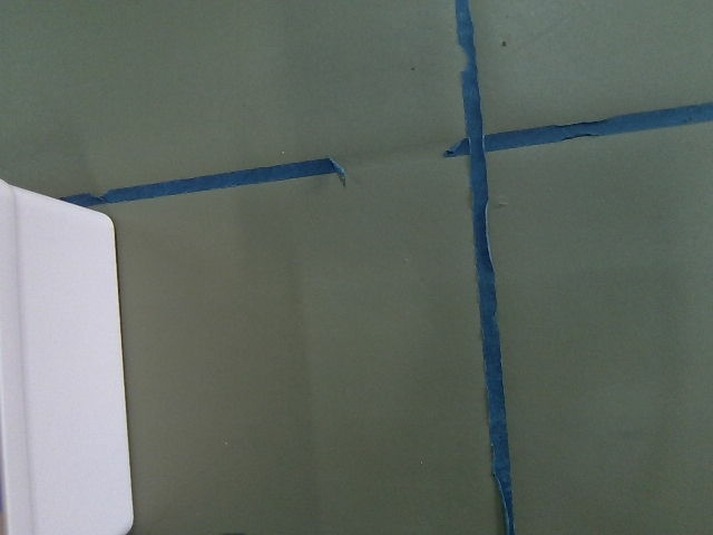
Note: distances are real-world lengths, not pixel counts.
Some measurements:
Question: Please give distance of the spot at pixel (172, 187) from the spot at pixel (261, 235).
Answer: 7.5 cm.

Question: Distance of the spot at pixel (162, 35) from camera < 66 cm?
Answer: Yes.

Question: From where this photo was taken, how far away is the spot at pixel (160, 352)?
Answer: 35.5 cm.

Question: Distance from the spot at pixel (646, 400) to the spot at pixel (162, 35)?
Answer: 38.8 cm.

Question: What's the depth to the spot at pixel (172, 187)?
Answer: 35.7 cm.

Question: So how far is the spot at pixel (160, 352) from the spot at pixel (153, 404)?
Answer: 3.6 cm.

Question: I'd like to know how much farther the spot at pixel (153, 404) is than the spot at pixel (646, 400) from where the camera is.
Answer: 7.4 cm.

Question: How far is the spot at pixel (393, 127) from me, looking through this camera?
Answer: 32.0 cm.

